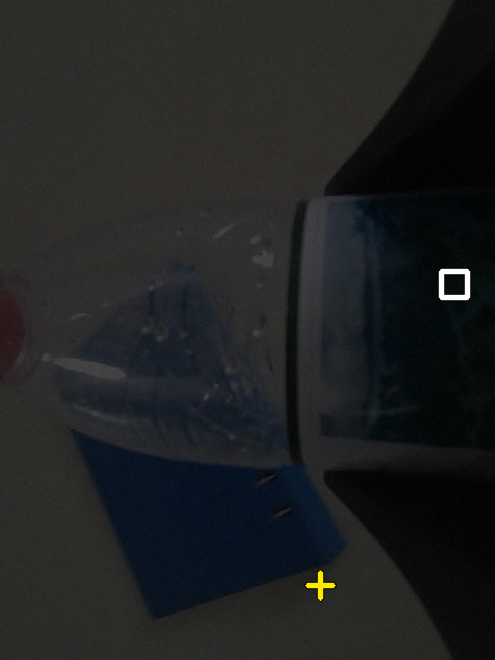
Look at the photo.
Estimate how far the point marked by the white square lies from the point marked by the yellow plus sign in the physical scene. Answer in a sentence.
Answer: The direct distance between the point marked by the yellow plus sign and the point marked by the white square works out to 0.269 metres.
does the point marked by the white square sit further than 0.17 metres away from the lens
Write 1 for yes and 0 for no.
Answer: 0
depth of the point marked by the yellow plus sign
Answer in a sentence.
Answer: Relative to the camera, the point marked by the yellow plus sign sits at a depth of 0.298 metres.
